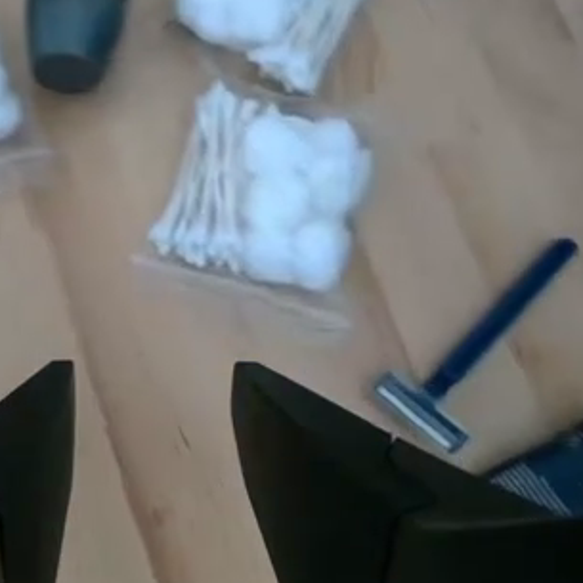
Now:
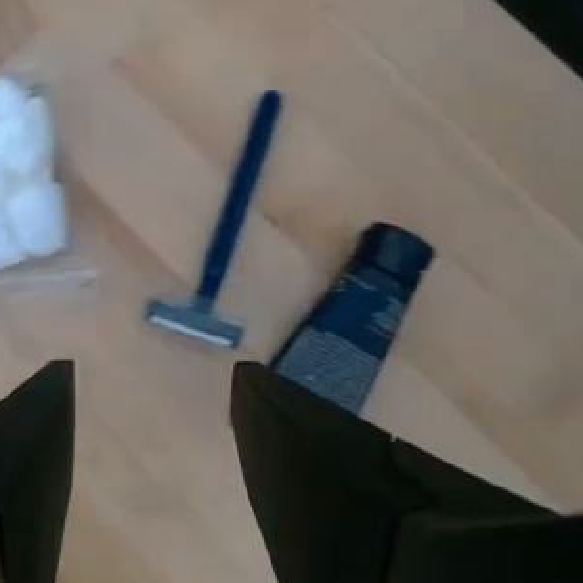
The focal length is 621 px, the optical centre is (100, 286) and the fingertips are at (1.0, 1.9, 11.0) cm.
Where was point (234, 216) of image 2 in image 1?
[489, 334]
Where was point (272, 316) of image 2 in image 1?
[490, 438]
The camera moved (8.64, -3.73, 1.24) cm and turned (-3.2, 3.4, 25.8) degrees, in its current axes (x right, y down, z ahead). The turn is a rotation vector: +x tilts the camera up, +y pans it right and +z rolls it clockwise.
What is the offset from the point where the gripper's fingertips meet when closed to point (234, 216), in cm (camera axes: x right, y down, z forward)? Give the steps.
Same point in image 1: (489, 334)
Lens distortion: small
Corrected for the turn = (489, 334) rotated by (3.2, -3.4, -25.8) degrees = (418, 138)
Shift in x = 418 − 234 = 184 px
Pixels from centre = 418 − 100 = 318 px
Depth = (focal length × move right − pixels from centre × move ahead) ÷ shift = (621 × 8.64 − 318 × 1.24) ÷ 184 = (5365.44 − 394.32) ÷ 184 = 4971.12 ÷ 184 = 27.0 cm
Right of the camera = (x − centre x) × depth ÷ focal length = (234 − 100) × 27.0 ÷ 621 = 5.8 cm
Down from the camera = (y − centre y) × depth ÷ focal length = (216 − 286) × 27.0 ÷ 621 = -3.0 cm
From the fingertips = (right, down, depth) − fingertips = (5.8, -3.0, 27.0) − (1.0, 1.9, 11.0) = (4.8, -4.9, 16.0) cm
Between the fingers? no
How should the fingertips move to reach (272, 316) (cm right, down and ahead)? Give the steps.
Same point in image 1: (490, 438)
Lens distortion: small
Corrected for the turn = (490, 438) rotated by (3.2, -3.4, -25.8) degrees = (458, 229)
Shift in x = 458 − 272 = 186 px
Pixels from centre = 458 − 100 = 358 px
Depth = (focal length × move right − pixels from centre × move ahead) ÷ shift = (621 × 8.64 − 358 × 1.24) ÷ 186 = (5365.44 − 443.92) ÷ 186 = 4921.52 ÷ 186 = 26.5 cm
Right of the camera = (x − centre x) × depth ÷ focal length = (272 − 100) × 26.5 ÷ 621 = 7.3 cm
Down from the camera = (y − centre y) × depth ÷ focal length = (316 − 286) × 26.5 ÷ 621 = 1.3 cm
From the fingertips = (right, down, depth) − fingertips = (7.3, 1.3, 26.5) − (1.0, 1.9, 11.0) = (6.3, -0.6, 15.5) cm
Between the fingers? no
